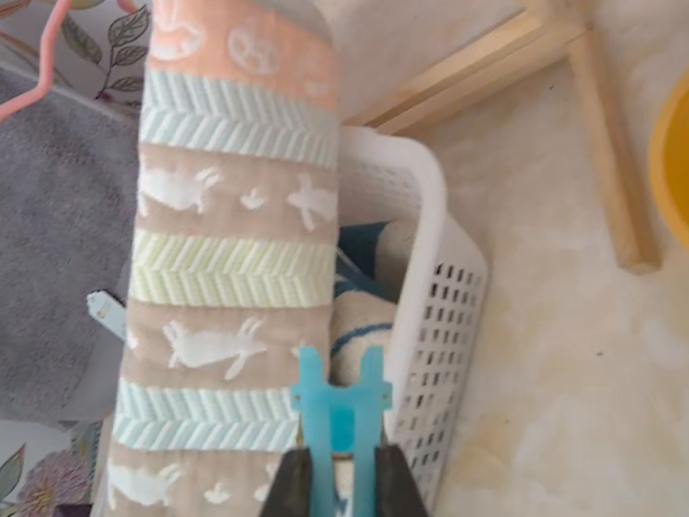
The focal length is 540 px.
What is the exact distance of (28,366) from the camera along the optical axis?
623 millimetres

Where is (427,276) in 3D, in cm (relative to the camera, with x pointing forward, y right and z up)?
(24.2, 3.6, -0.6)

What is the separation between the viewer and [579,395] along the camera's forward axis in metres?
0.29

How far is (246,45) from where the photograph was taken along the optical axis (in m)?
0.23

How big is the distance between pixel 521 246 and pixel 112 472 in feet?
0.79

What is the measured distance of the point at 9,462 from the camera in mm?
728

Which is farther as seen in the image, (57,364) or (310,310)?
(57,364)

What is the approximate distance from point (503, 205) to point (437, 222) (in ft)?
0.39

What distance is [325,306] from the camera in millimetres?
269

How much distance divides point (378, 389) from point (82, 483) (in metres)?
0.81

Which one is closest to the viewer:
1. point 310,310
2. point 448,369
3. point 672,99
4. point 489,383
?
point 672,99

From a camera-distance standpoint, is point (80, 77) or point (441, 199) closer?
point (441, 199)

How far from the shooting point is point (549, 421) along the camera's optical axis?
30.0 cm

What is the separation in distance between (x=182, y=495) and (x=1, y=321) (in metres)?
0.46

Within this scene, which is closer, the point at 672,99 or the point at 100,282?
the point at 672,99

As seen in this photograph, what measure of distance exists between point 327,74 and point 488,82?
0.398 feet

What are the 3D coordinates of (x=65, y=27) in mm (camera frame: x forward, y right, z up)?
(605, -328, 253)

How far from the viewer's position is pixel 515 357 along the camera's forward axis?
32.1cm

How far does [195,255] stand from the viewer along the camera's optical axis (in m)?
0.24

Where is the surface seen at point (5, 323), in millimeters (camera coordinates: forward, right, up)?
(598, -367, -62)

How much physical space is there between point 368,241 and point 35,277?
1.361ft

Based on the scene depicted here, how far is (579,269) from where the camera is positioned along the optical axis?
11.80 inches

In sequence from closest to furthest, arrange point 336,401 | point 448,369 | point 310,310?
point 336,401
point 310,310
point 448,369
